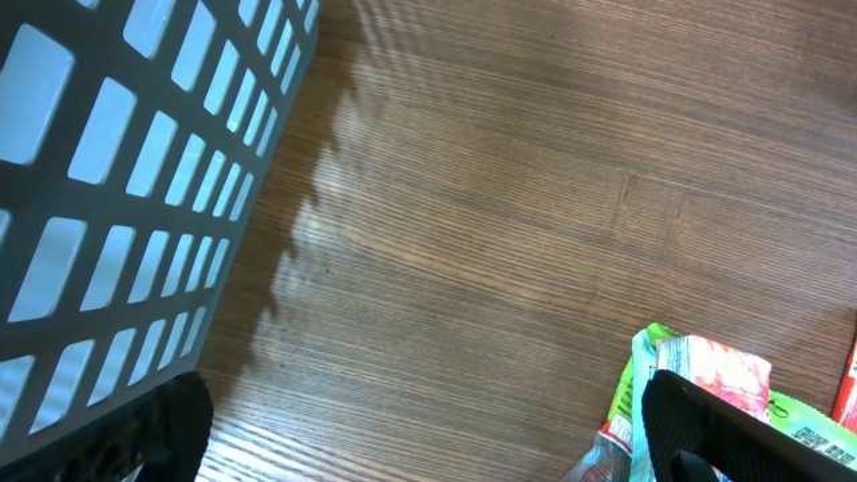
Operator: How deep is the green packet @ (798, 421) relative to the fingertips, in the gripper's pointing direction in centimeters?
Robot: 11.0 cm
Operator: Q: Based on the wrist camera image, which vertical direction must the end effector shift to point directly at the green packet @ (798, 421)?
Robot: Down
Operator: How far to the side of the end effector does the green packet @ (798, 421) lie in centimeters?
Robot: 21.6 cm right
